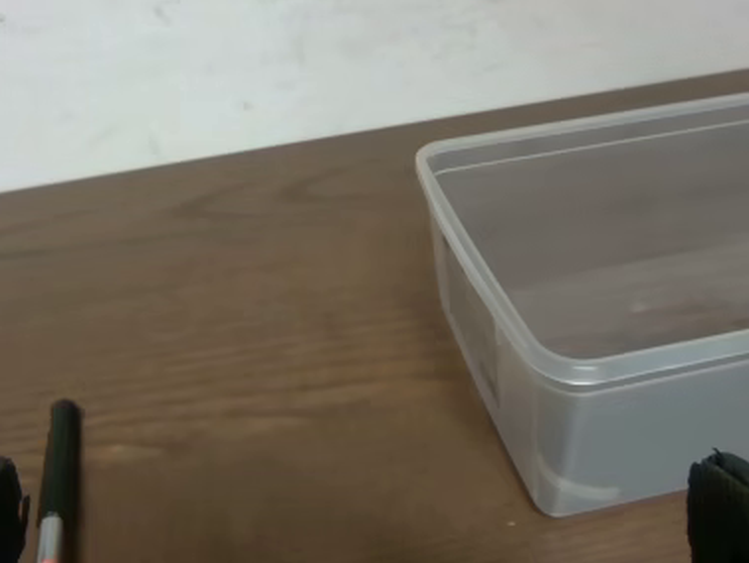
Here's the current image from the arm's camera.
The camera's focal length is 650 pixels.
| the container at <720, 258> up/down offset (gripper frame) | 10.8 centimeters down |
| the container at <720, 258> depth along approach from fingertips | 29.9 centimeters |
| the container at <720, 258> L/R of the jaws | right |
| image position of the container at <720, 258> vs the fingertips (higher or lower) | higher |
